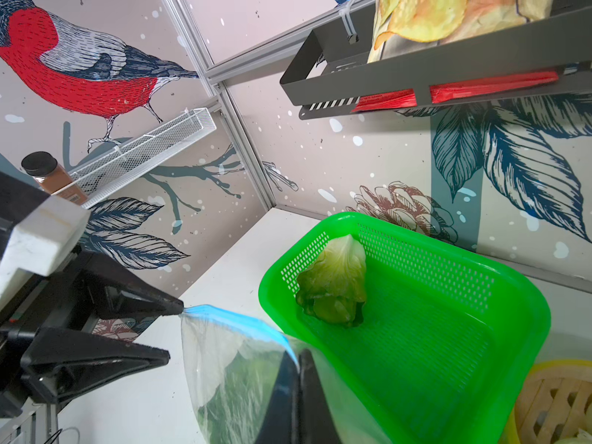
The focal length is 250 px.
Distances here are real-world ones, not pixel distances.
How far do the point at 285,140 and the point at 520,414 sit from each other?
65.6 cm

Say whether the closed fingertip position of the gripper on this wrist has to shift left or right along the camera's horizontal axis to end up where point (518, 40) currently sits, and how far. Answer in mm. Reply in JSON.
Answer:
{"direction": "right", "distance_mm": 168}

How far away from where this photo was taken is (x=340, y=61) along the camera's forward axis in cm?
41.1

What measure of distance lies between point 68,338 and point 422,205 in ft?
1.90

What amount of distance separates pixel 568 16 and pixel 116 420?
2.601 feet

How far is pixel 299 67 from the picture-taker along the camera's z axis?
385mm

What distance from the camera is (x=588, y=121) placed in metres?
0.32

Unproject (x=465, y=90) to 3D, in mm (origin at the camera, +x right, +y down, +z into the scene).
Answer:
(163, -118, 241)

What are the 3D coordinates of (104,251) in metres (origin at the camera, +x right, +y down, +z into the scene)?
(-0.474, 0.067, 0.616)

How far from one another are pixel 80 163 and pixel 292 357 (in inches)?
27.06

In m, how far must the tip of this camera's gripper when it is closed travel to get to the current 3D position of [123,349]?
0.15

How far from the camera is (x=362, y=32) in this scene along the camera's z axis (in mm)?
363

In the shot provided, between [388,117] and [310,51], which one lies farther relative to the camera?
[388,117]

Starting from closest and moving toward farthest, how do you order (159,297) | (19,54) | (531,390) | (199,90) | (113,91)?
(159,297)
(531,390)
(19,54)
(113,91)
(199,90)

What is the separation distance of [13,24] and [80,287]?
57.3 centimetres

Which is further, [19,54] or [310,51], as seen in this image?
[19,54]

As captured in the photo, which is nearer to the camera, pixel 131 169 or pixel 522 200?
pixel 522 200

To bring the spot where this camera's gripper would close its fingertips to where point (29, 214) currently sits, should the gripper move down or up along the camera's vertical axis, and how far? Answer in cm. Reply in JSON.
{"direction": "up", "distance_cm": 5.3}

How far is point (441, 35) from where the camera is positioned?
0.739ft

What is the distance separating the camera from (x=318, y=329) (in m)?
0.47

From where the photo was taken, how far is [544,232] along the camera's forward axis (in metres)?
0.42

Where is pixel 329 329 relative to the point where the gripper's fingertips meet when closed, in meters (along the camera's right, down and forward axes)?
(0.063, 0.137, 0.372)

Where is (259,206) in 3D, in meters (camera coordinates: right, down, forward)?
(-0.132, -0.055, 0.918)

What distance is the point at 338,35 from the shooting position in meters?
0.38

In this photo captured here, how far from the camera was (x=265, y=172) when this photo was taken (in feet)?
2.81

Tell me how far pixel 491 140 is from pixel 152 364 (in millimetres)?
521

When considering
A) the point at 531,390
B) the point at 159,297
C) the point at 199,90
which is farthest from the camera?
the point at 199,90
